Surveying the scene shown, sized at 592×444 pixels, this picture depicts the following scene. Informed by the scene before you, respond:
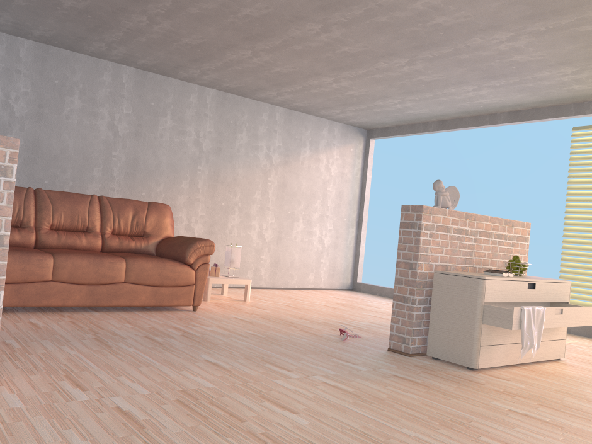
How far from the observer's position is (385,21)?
14.1ft

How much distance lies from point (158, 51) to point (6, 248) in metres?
3.79

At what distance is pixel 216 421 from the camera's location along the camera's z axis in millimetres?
2223

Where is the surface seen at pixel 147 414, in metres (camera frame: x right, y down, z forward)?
(-0.59, 0.77, 2.22)

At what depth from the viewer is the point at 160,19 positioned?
473 cm

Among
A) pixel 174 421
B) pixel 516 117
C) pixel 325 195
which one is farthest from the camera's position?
pixel 325 195

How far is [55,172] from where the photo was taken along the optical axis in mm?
5870

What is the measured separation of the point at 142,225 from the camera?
5.37 meters

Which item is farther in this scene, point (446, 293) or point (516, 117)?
point (516, 117)

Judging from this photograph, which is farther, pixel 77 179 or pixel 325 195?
pixel 325 195

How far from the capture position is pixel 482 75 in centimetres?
538

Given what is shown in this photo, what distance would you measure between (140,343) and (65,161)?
10.4 ft

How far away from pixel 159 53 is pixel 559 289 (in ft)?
14.1

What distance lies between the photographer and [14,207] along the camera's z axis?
471 cm

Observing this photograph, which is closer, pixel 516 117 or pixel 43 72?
pixel 43 72

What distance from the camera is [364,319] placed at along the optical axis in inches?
216

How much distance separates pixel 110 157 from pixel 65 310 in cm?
227

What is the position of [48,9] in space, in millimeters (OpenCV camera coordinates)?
(-2095, -1799, 4770)

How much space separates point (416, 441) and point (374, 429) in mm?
181

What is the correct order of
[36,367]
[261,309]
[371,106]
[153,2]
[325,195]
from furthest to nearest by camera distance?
[325,195] > [371,106] > [261,309] > [153,2] > [36,367]

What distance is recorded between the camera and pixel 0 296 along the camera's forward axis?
230 centimetres

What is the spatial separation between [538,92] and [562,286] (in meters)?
2.48

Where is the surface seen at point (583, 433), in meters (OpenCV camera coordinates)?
(1.29, 0.95, 2.49)
